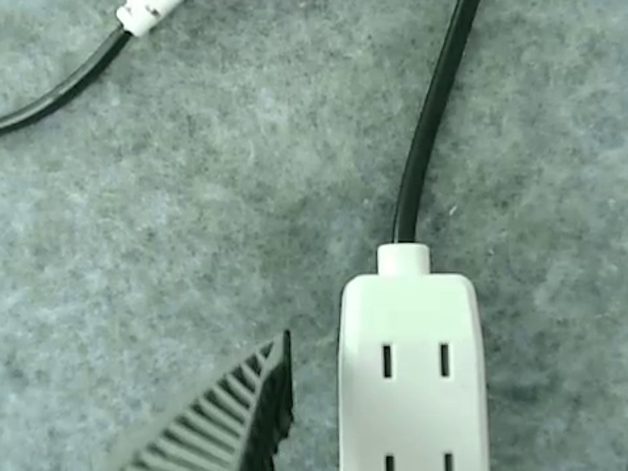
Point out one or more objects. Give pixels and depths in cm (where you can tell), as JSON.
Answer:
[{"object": "round black cable", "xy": [444, 78]}, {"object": "smooth white plastic outlet block", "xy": [411, 391], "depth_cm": 10.9}]

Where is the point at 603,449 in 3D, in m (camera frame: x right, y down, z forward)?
(0.067, 0.050, 0.136)

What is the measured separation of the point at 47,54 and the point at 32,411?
0.259 ft

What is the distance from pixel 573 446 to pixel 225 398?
88 mm

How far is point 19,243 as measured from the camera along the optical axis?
0.13 meters

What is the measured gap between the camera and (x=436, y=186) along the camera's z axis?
130mm

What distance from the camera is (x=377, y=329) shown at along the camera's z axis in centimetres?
11.0

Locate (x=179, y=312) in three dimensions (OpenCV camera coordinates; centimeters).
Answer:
(-3.0, 1.7, 13.5)

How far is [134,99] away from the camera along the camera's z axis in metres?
0.13

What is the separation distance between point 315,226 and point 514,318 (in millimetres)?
50

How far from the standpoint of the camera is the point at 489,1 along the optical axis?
0.405 ft

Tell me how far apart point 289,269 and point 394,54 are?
0.170 feet

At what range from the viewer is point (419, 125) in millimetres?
124

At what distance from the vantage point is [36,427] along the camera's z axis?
140 millimetres

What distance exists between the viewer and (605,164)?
128 mm
